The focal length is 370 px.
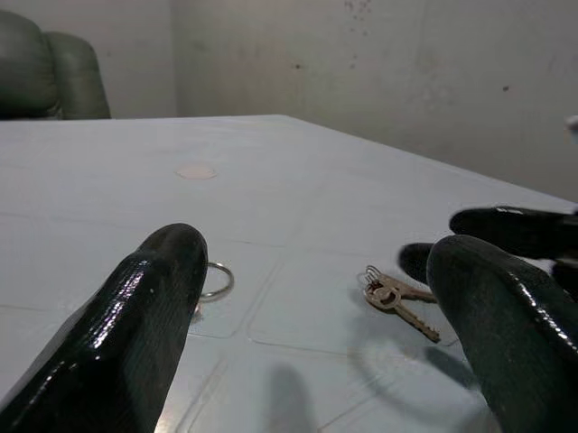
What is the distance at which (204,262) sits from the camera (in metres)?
0.10

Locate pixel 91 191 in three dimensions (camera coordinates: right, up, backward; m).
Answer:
(-0.224, 0.023, -0.402)

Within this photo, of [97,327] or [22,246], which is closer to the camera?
[97,327]

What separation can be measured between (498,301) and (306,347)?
15.7 cm

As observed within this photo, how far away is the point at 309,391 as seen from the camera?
0.609ft

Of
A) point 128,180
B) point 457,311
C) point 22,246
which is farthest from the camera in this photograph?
point 128,180

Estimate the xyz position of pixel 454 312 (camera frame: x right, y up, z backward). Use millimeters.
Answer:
(39, -25, -88)

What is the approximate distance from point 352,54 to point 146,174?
2.145ft

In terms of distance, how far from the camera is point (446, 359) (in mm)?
211

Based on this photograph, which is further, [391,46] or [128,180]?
[391,46]

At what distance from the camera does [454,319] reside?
0.292ft

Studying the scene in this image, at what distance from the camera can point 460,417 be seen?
177mm

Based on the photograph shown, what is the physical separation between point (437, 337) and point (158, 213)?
0.27 metres

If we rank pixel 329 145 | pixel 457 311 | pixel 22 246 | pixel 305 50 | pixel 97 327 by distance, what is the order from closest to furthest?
1. pixel 97 327
2. pixel 457 311
3. pixel 22 246
4. pixel 329 145
5. pixel 305 50

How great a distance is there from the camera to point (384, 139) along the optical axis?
0.90 meters

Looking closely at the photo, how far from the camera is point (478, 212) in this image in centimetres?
20.5

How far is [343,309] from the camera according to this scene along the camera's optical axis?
9.69 inches

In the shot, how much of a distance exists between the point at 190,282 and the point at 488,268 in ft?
0.22

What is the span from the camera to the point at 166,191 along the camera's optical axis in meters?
0.42

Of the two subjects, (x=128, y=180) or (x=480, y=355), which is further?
(x=128, y=180)

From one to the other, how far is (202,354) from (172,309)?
0.14 meters

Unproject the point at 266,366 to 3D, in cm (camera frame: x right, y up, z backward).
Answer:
(-1.4, -8.5, -19.8)
